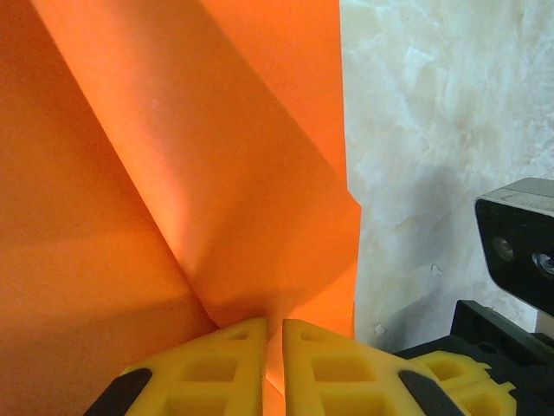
wrist frame vert delta from the gripper axis to the paper near [216, 173] ... Up 47mm
the paper near [216, 173] lateral position vs fingertips ... Left 12mm
